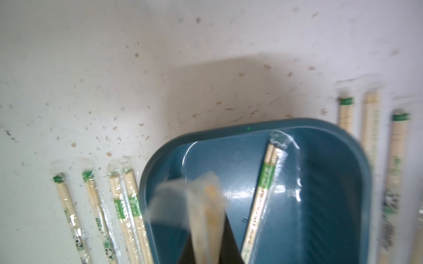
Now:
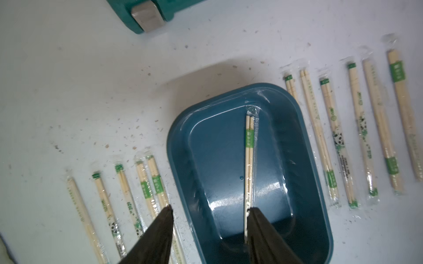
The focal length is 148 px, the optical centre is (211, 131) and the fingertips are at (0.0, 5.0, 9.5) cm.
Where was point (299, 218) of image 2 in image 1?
out of view
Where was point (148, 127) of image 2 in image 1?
[130, 131]
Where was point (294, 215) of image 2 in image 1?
out of view
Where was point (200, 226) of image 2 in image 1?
out of view
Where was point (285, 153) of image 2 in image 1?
[311, 206]
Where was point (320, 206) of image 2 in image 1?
out of view
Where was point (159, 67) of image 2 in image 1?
[153, 46]
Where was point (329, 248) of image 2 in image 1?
out of view
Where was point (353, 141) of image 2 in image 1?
[411, 211]
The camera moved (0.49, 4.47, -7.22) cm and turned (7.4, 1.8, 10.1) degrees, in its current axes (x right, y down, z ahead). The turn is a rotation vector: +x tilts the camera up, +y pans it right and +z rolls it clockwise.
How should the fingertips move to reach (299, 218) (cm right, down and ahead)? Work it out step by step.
In image 1: out of view, so can't triangulate
Estimated depth ≈ 23.5 cm
Right of the camera ≈ 14.0 cm
Down from the camera ≈ 13.0 cm
From the fingertips = (right, down, depth) - fingertips = (14.0, 13.0, 23.5) - (0.0, 5.0, 9.5) = (14.0, 8.0, 14.0) cm
Is that point where the fingertips would close? no
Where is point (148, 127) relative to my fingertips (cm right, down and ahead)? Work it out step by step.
In image 1: (130, 131)
Lens distortion: small
Without the rotation = (130, 131) rotated by (-7.4, -1.8, -10.1) degrees = (126, 165)
Shift in y = 165 - 127 = 38 px
Pixels from centre = 165 - 131 = 34 px
Depth = (focal length · move down - pixels from centre · move ahead) / shift = (148 · 4.47 - 34 · (-7.22)) / 38 = (661.56 - (-245.48)) / 38 = 907.04 / 38 = 23.9 cm
Right of the camera = (x - centre x) · depth / focal length = (148 - 211) · 23.9 / 148 = -10.2 cm
Down from the camera = (y - centre y) · depth / focal length = (127 - 131) · 23.9 / 148 = -0.6 cm
From the fingertips = (right, down, depth) - fingertips = (-10.2, -0.6, 23.9) - (0.0, 5.0, 9.5) = (-10.2, -5.6, 14.4) cm
Is that point where the fingertips would close? no
